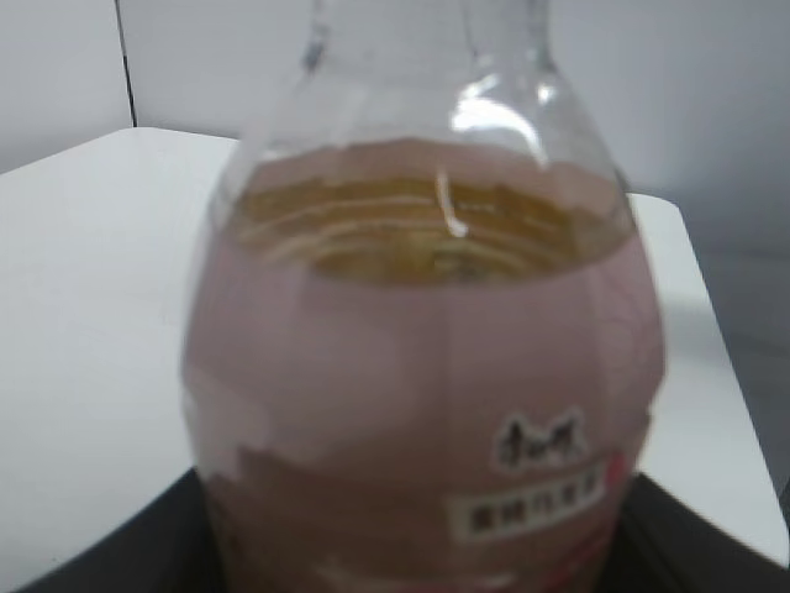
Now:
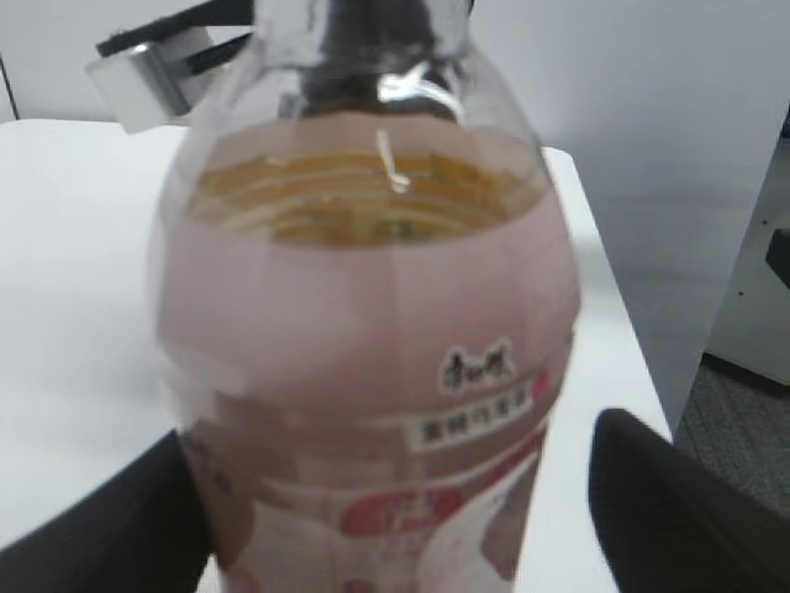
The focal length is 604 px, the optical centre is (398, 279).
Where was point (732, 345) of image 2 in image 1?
out of view
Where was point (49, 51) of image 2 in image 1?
[171, 64]
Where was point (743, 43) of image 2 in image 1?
out of view
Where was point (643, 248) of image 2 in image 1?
[749, 316]
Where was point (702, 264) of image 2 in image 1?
out of view
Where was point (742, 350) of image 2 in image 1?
out of view
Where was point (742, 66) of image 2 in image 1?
out of view
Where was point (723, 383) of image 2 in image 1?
out of view
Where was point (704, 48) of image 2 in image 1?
out of view
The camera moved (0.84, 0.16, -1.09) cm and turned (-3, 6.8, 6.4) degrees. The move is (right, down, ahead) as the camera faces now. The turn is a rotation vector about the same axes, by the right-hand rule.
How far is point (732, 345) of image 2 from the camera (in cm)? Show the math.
Match in image 1: out of view, so can't triangulate
Depth by eye ~ 97.0 cm
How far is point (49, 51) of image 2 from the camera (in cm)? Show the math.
Match in image 1: (171, 64)
Lens distortion: small
Without the rotation = (171, 64) rotated by (3, -6.8, -6.4) degrees = (53, 47)
Disparity in x = 53 - 49 = 4 px, too small to triangulate
Depth by eye ~ 53.4 cm
